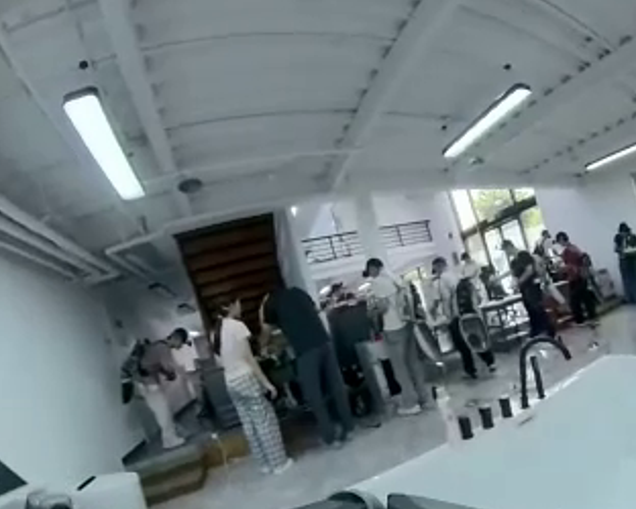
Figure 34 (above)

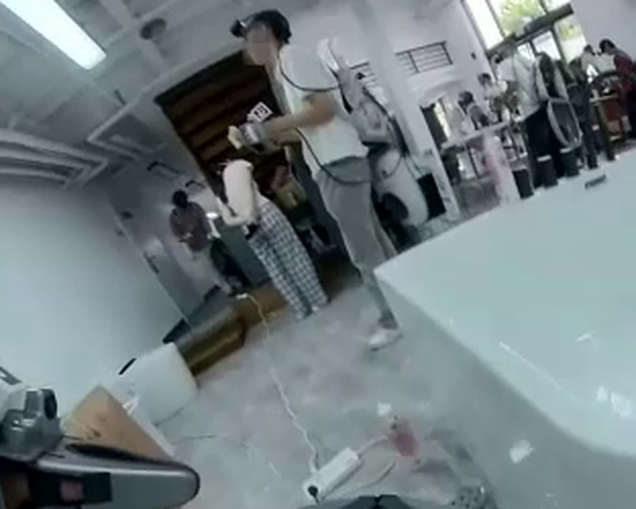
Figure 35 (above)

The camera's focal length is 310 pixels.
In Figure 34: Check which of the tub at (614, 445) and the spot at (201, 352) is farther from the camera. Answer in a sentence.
Of the tub at (614, 445) and the spot at (201, 352), the one farther from the camera is the spot at (201, 352).
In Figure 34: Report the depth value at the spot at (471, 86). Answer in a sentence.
From the look of it, the spot at (471, 86) is 2.54 metres from the camera.
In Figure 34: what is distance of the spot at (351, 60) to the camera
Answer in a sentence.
The distance from the camera to the spot at (351, 60) is 2.19 metres.
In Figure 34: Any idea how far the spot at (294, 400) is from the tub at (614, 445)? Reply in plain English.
Straight-line distance, the spot at (294, 400) to the tub at (614, 445): 2.76 metres.
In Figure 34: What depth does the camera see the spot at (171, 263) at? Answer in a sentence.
The estimated depth of the spot at (171, 263) from the camera is 4.29 metres.
